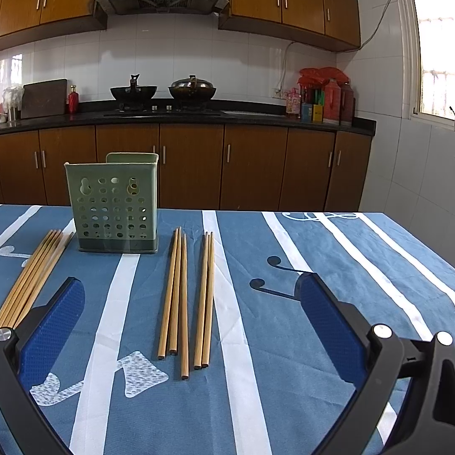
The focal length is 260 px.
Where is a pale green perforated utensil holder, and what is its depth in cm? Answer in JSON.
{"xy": [112, 197], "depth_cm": 36.0}
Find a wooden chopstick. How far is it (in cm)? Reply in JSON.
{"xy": [175, 234], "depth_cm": 44.9}
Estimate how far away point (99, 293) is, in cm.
30.4
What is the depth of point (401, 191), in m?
1.34
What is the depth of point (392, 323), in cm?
23.9
